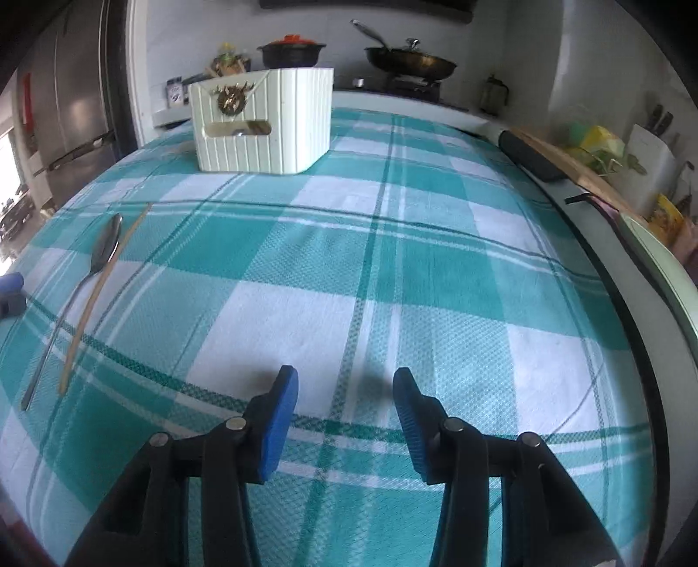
Please give distance of pixel (150, 340) from pixel (143, 266). Give it in meters. Just the number. 0.078
depth from camera for pixel (524, 176)
Give it in meters. Just the number. 0.375
Give me the range from the camera to pixel (160, 282). Give it in meters. Just the number. 0.159
between pixel (143, 266) and pixel (274, 366) which is further from camera pixel (143, 266)
Order pixel (246, 284) and pixel (530, 426) by distance to the camera: which is closest? pixel (530, 426)
From this vantage point, how far off is pixel (150, 340) in meters? Just the number. 0.129
